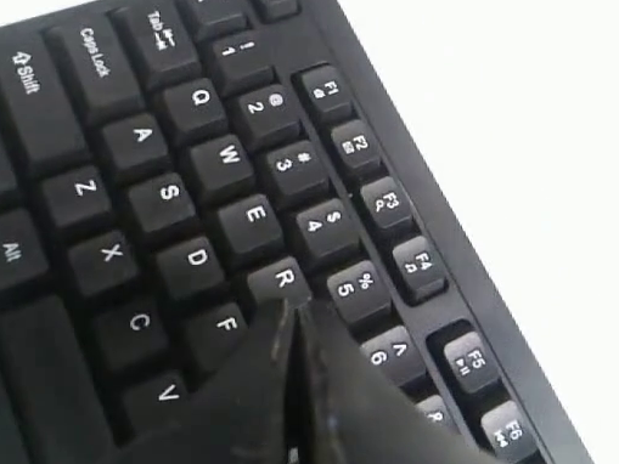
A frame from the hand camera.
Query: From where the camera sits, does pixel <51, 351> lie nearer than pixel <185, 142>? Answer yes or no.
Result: yes
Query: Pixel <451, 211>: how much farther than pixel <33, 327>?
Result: 33 millimeters
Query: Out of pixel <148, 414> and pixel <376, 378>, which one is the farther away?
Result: pixel <148, 414>
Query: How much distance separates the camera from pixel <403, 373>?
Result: 156 millimeters
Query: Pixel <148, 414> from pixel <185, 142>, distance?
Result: 71 millimeters
